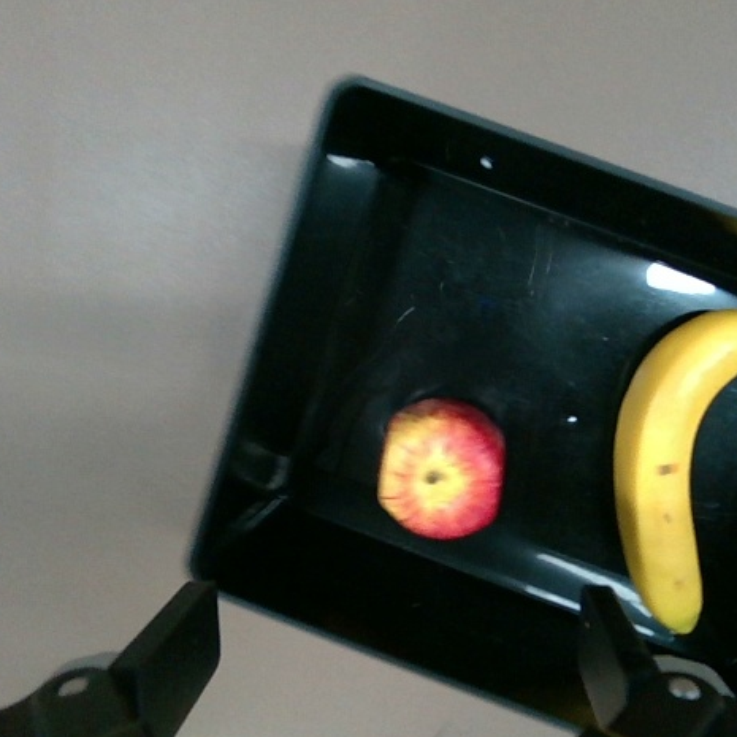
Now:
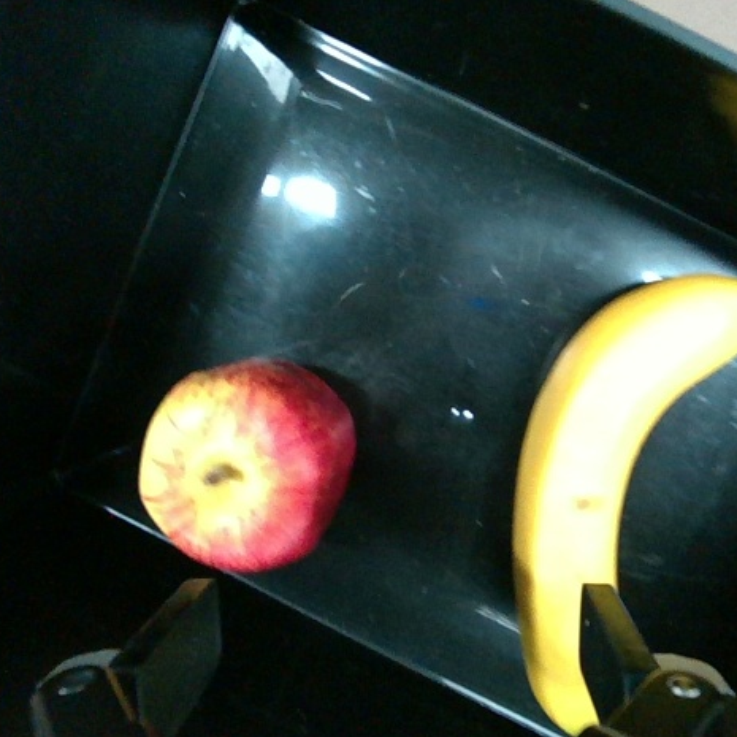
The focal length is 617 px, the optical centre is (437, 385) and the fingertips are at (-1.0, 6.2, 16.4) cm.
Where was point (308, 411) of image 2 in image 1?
[484, 430]
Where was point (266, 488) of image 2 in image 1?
[467, 482]
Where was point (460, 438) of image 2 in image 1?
[569, 436]
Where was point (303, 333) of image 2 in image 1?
[450, 375]
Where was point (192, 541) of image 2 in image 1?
[419, 522]
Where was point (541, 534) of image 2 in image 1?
[639, 494]
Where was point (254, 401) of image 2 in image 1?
[453, 428]
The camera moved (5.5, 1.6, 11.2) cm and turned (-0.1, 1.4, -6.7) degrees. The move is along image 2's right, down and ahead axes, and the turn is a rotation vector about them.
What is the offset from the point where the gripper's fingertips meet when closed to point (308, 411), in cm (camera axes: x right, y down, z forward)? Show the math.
Same point in image 1: (484, 430)
Lens distortion: small
Without the rotation = (484, 430) rotated by (0.1, -1.4, 6.7) degrees = (463, 433)
Parallax in x = 463 - 308 = 155 px
Pixels from centre = 463 - 437 = 26 px
Depth = (focal length * move right - pixels from centre * move ahead) / parallax = (617 * 5.5 - 26 * 11.2) / 155 = (3393.5 - 291.2) / 155 = 3102.3 / 155 = 20.0 cm
Right of the camera = (x - centre x) * depth / focal length = (308 - 437) * 20.0 / 617 = -4.2 cm
Down from the camera = (y - centre y) * depth / focal length = (411 - 385) * 20.0 / 617 = 0.8 cm
Offset = (right, down, depth) - fingertips = (-4.2, 0.8, 20.0) - (-1.0, 6.2, 16.4) = (-3.2, -5.4, 3.6) cm
Between the fingers? no
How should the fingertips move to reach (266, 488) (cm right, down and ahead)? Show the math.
Same point in image 1: (467, 482)
Lens distortion: small
Without the rotation = (467, 482) rotated by (0.1, -1.4, 6.7) degrees = (440, 483)
Parallax in x = 440 - 266 = 174 px
Pixels from centre = 440 - 437 = 3 px
Depth = (focal length * move right - pixels from centre * move ahead) / parallax = (617 * 5.5 - 3 * 11.2) / 174 = (3393.5 - 33.6) / 174 = 3359.9 / 174 = 19.3 cm
Right of the camera = (x - centre x) * depth / focal length = (266 - 437) * 19.3 / 617 = -5.3 cm
Down from the camera = (y - centre y) * depth / focal length = (488 - 385) * 19.3 / 617 = 3.2 cm
Offset = (right, down, depth) - fingertips = (-5.3, 3.2, 19.3) - (-1.0, 6.2, 16.4) = (-4.3, -3.0, 2.9) cm
Between the fingers? no
